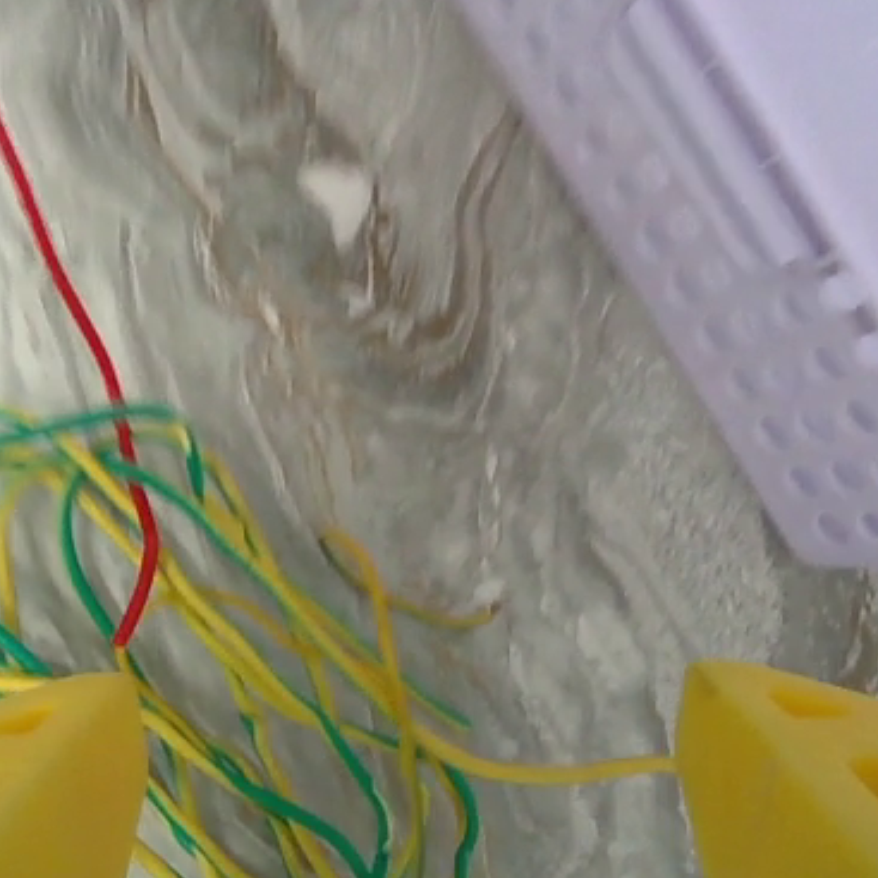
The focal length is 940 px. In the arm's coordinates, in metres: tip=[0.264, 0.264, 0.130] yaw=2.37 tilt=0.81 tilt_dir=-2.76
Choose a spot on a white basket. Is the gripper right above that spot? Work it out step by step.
White basket: at (824, 39)
Spot straight below the gripper: (190, 670)
Gap right in the image: about 0.205 m
Gap up in the image: about 0.201 m
Image right, in the arm's axes = (cos(yaw), sin(yaw)) = (cos(2.37), sin(2.37)) = (-0.717, 0.697)
Image up, in the arm's axes = (-sin(yaw), cos(yaw)) = (-0.697, -0.717)
Move = gap right * image right + gap up * image up = 0.205 * (-0.717, 0.697) + 0.201 * (-0.697, -0.717) = (-0.287, -0.001) m
Target = tip + move = (0.264, 0.264) + (-0.287, -0.001) = (-0.023, 0.263) m
Length of the move = sqrt((-0.287)^2 + (-0.001)^2) = 0.287 m
Lined up (within 0.02 m)? 0.287 >= 0.02, so no
